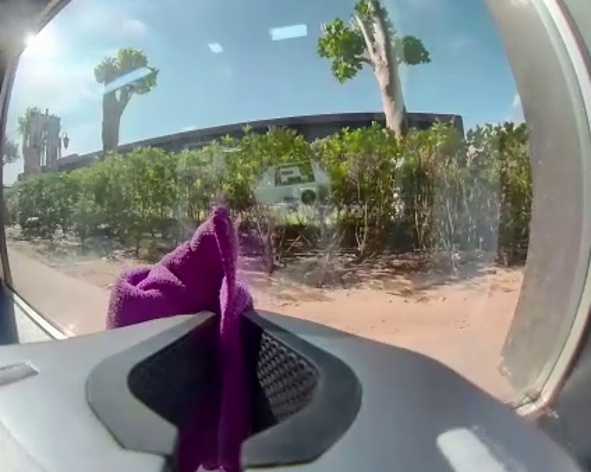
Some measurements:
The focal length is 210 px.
Quick check: how far is point (301, 383) from the purple cloth located at (188, 276), in mm? A rough figure will do. 70 mm.
What distance separates the purple cloth located at (188, 276) from the camera, in mm? A rough figure will do. 97 mm.
So how far away from us is point (255, 340) in this picture, in mm? A rough figure will do. 93 mm.
Which is nearest the camera out of point (247, 334) and point (191, 339)? Point (191, 339).
Of point (191, 355) and point (314, 304), which one is farther from the camera? Point (314, 304).
Where along the depth axis is point (279, 339), counting from the camera, in mm? A rough figure will do. 82 mm.
